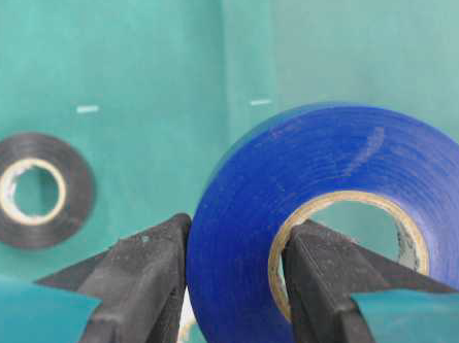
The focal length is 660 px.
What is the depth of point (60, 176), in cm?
38.2
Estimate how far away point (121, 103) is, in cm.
40.2
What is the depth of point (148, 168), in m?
0.404
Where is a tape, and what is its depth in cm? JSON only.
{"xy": [21, 152], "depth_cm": 38.4}
